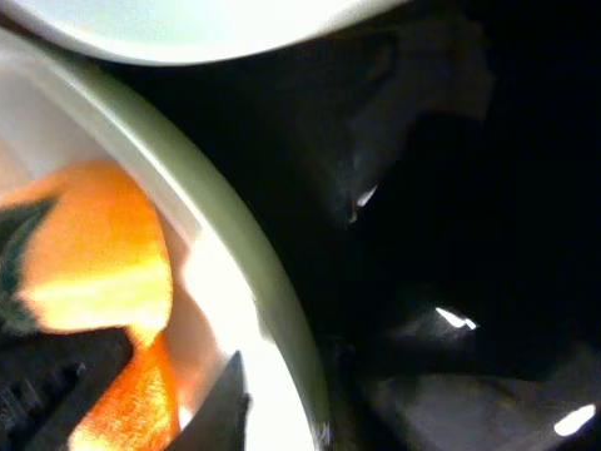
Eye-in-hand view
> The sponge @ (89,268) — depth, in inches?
3.0 in
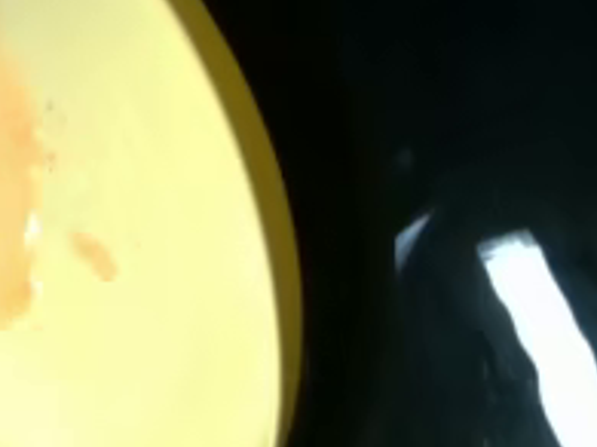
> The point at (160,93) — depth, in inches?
7.4 in
